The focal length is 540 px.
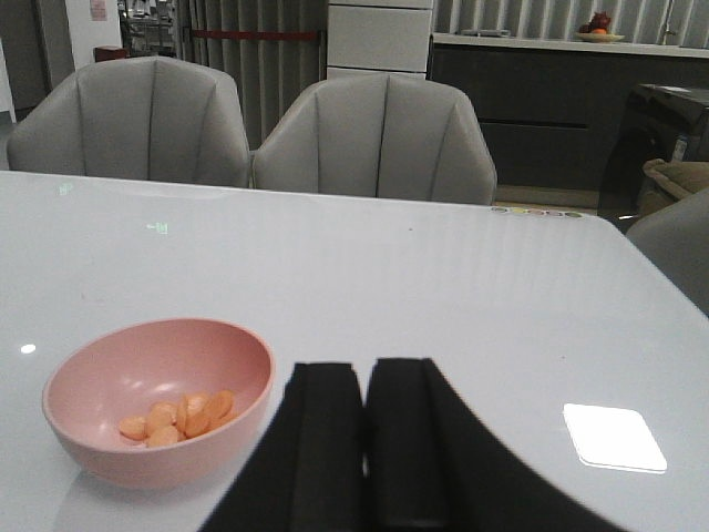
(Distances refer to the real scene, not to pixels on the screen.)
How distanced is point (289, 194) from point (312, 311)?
1.336 ft

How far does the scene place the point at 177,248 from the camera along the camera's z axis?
0.687m

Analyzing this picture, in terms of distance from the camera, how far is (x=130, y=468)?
28.3cm

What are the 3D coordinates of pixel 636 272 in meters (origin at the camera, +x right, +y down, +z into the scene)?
(0.357, 0.024, 0.688)

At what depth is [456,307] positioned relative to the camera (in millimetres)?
579

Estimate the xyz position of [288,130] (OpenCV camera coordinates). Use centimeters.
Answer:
(-12.6, -24.9, 110.7)

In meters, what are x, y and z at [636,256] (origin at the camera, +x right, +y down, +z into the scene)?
(0.382, 0.005, 0.736)

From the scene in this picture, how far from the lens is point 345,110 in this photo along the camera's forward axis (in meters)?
1.146

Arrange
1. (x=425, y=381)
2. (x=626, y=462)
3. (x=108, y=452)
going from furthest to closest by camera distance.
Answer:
1. (x=626, y=462)
2. (x=108, y=452)
3. (x=425, y=381)

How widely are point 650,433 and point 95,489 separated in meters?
0.387

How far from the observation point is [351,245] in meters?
0.726

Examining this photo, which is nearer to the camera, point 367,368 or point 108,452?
point 108,452

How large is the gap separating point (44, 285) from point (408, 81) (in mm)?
849

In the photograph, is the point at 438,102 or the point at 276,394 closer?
the point at 276,394

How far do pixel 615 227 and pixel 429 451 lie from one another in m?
0.854

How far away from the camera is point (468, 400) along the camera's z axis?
43.5 centimetres

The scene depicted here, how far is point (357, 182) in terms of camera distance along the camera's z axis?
116.6cm

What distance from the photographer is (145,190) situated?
904mm

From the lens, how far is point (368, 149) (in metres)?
1.159

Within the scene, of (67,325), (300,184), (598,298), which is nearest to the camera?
(67,325)

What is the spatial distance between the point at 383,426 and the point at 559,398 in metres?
0.404

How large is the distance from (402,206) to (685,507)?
604 millimetres

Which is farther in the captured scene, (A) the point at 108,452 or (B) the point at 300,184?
(B) the point at 300,184
